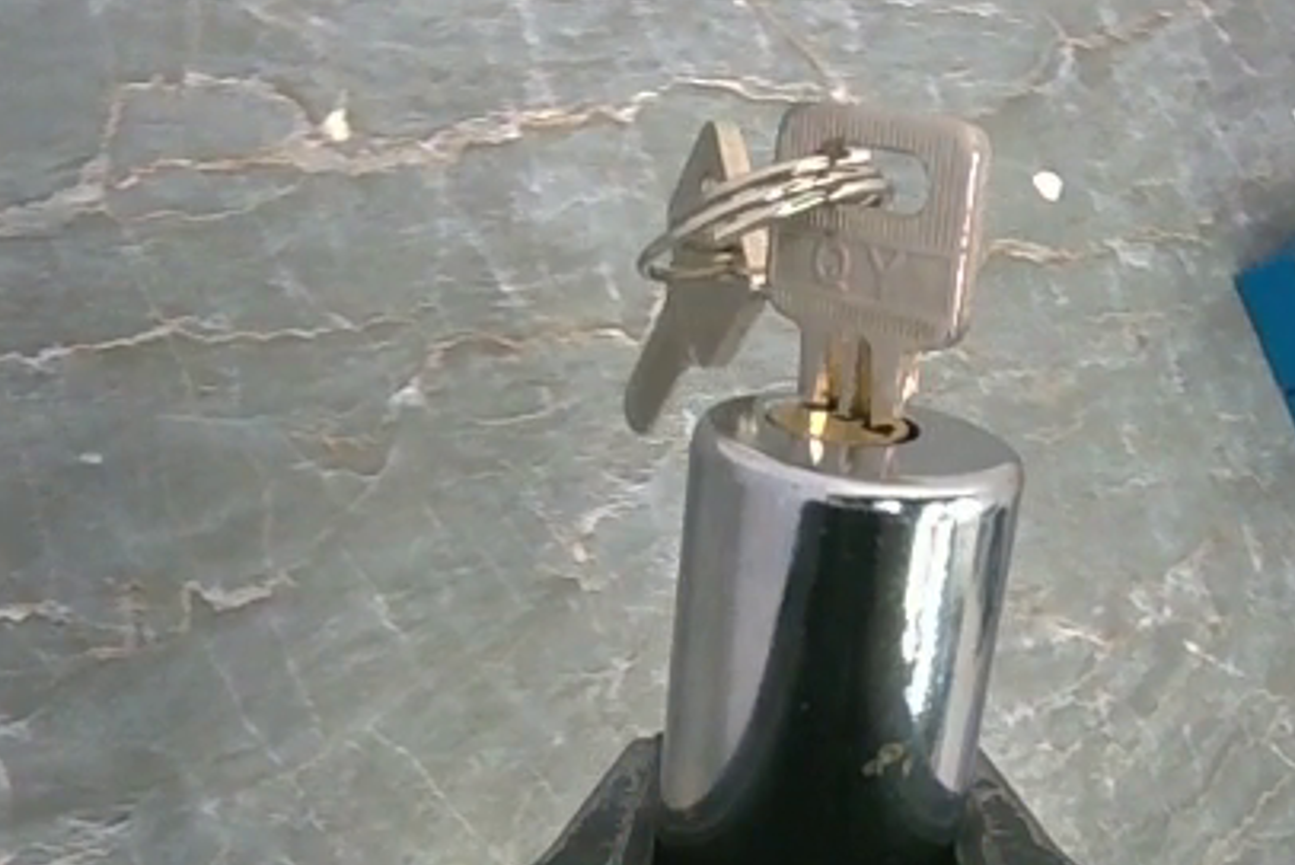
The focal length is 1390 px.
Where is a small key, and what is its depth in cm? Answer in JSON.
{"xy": [875, 266], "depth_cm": 10.2}
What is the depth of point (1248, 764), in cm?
33.7
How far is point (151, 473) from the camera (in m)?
0.207
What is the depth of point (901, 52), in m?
0.291
